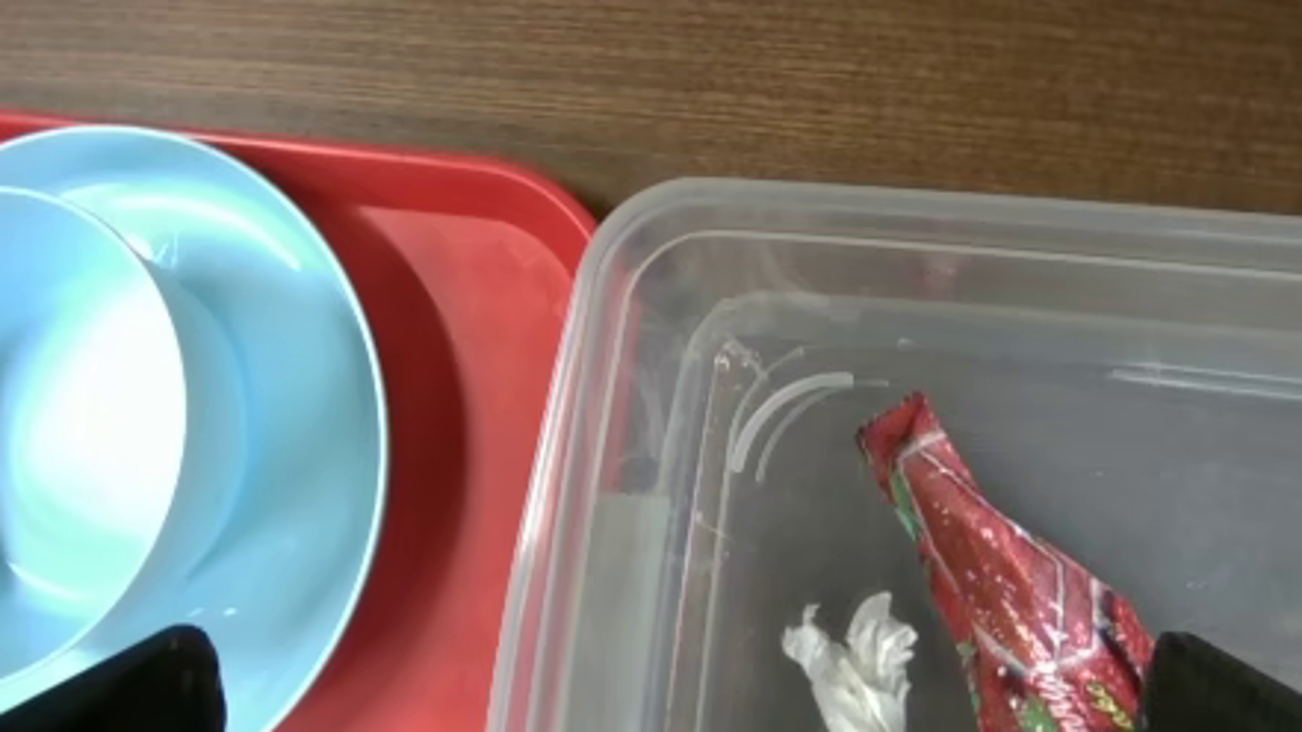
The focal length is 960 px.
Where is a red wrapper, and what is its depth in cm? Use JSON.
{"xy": [1046, 627], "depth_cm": 21.4}
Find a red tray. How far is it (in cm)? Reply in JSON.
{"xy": [456, 234], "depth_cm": 26.6}
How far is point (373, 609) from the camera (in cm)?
25.4
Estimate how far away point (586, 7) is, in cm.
27.6
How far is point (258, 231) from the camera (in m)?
0.261
